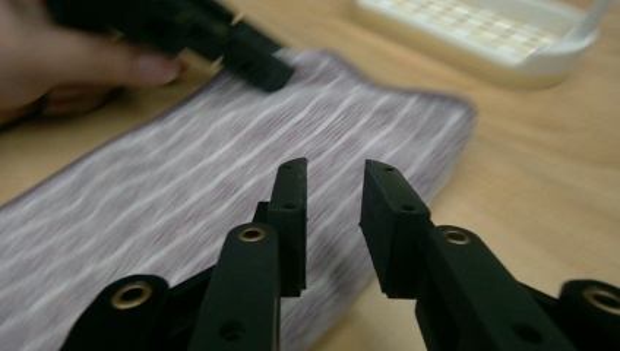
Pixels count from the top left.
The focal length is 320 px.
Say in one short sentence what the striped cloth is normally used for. It is normally used for wiping or drying things.
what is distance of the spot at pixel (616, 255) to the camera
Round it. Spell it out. thirteen centimetres
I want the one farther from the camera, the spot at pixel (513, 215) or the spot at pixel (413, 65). the spot at pixel (413, 65)
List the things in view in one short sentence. There is a striped cloth, a white plastic basket or tray, a hand, and black gripper parts, over a wooden surface.
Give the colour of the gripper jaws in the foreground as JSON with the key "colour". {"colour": "black"}
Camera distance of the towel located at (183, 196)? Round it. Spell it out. sixteen centimetres
